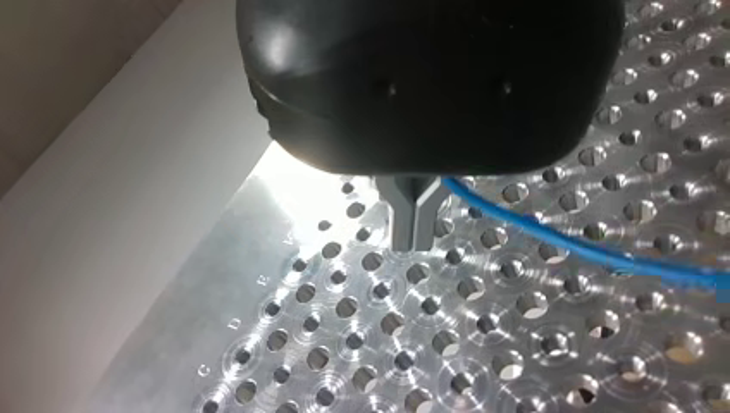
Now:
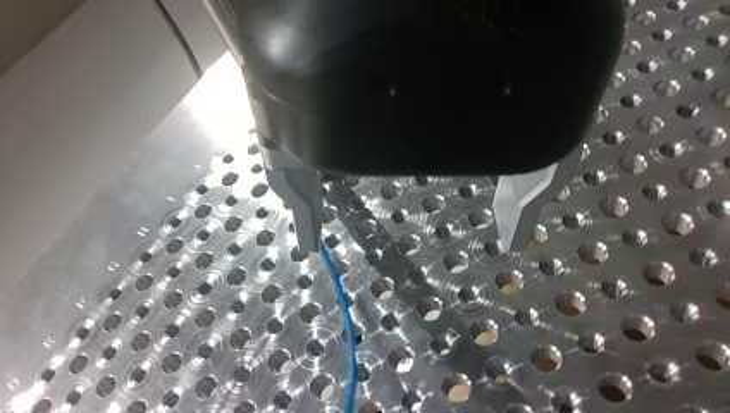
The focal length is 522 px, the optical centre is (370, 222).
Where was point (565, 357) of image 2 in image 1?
out of view
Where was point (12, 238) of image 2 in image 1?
[83, 285]
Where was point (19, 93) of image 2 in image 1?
[76, 150]
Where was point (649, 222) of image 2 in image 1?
out of view
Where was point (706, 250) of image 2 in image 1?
out of view
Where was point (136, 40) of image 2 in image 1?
[184, 88]
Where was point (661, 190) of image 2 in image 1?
out of view
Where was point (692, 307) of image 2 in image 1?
out of view
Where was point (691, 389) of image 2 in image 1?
out of view
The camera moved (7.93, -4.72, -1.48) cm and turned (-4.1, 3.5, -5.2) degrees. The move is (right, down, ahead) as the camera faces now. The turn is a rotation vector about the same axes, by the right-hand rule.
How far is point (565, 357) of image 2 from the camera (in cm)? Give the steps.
Match in image 1: out of view, so can't triangulate
Estimated depth ~ 15.6 cm
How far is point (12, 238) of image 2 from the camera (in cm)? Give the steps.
Match in image 1: (83, 285)
Lens distortion: small
Corrected for the turn = (83, 285) rotated by (4.1, -3.5, 5.2) degrees = (38, 220)
Parallax in x = 38 - 12 = 26 px
Pixels from centre = 38 - 370 = -332 px
Depth = (focal length * move right - pixels from centre * move ahead) / parallax = (522 * 7.93 - (-332) * (-1.48)) / 26 = (4139.46 - 491.36) / 26 = 3648.1 / 26 = 140.3 cm
